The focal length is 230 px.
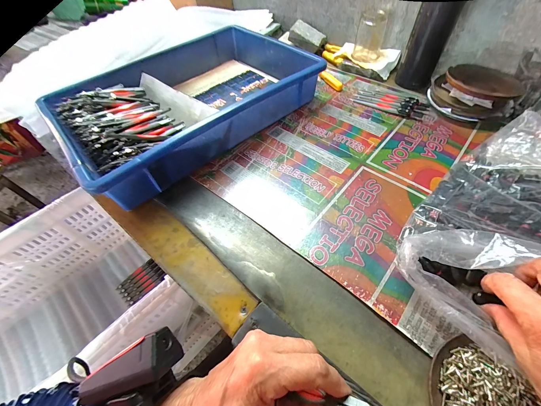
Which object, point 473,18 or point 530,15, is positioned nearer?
point 530,15

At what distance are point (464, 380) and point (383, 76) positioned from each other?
0.522 m

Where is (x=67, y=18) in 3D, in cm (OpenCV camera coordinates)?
(-80.6, -73.1, 93.0)

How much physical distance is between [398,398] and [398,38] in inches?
24.49

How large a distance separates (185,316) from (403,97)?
0.625 meters

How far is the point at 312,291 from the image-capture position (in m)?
0.266

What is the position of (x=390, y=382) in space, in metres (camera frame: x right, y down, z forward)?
(0.110, 0.164, 0.215)

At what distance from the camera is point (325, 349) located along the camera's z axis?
0.761ft

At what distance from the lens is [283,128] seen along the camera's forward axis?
0.430 m

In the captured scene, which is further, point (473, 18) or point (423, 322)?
point (473, 18)

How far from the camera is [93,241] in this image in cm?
61.7

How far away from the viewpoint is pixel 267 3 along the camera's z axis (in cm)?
63.3

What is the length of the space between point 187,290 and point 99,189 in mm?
152

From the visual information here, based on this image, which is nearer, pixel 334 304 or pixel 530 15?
pixel 334 304

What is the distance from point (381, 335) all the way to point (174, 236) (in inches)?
10.39

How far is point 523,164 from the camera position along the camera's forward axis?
29.6 centimetres

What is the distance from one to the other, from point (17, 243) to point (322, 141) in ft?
2.088

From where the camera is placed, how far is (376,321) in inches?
9.50

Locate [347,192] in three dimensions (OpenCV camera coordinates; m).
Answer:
(0.112, -0.016, 0.341)

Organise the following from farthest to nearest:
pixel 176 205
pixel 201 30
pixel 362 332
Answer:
pixel 201 30, pixel 176 205, pixel 362 332

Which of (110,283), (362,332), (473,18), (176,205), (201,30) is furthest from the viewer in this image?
(110,283)

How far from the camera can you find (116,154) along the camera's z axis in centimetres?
31.7

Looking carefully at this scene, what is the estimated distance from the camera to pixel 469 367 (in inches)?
8.06
